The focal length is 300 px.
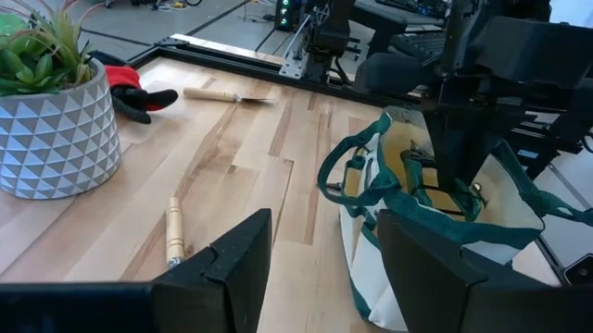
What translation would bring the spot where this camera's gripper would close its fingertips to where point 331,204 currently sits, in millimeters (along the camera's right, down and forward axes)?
(34, 29, 299)

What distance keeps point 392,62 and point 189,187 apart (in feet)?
0.938

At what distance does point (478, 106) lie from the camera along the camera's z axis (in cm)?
22.8

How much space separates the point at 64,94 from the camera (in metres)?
0.274

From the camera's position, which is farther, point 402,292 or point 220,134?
point 220,134

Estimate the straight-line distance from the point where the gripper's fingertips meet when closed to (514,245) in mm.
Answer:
169

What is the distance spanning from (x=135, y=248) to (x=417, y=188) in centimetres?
27.7

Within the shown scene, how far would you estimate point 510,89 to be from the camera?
0.724 feet

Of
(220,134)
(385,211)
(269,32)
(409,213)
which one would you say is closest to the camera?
(385,211)

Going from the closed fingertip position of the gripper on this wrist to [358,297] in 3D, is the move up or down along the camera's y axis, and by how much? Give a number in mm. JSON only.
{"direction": "down", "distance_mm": 104}

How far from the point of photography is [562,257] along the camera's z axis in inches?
15.96

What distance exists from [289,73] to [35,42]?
0.481 m

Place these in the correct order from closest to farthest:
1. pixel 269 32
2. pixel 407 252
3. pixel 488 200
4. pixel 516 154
pixel 407 252 → pixel 488 200 → pixel 516 154 → pixel 269 32

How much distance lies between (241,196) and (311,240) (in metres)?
0.107

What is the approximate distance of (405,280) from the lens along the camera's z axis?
0.279 ft

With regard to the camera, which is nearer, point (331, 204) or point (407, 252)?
point (407, 252)

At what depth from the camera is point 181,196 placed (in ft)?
1.211

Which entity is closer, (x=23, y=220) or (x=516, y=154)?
(x=23, y=220)

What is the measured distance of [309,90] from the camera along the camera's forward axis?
2.273ft

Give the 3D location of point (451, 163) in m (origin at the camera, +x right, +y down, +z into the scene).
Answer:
(0.128, -0.005, 0.250)

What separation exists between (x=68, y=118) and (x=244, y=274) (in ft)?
1.016

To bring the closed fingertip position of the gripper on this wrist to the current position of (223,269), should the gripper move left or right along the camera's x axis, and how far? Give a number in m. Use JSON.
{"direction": "left", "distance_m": 0.026}

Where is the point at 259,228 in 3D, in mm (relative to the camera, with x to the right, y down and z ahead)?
(-11, 17, 88)

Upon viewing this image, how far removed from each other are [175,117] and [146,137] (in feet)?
0.237

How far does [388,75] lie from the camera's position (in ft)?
0.712

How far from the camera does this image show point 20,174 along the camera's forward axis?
0.974 ft

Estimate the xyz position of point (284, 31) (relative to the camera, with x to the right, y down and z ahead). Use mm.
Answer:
(-192, -1859, 4036)
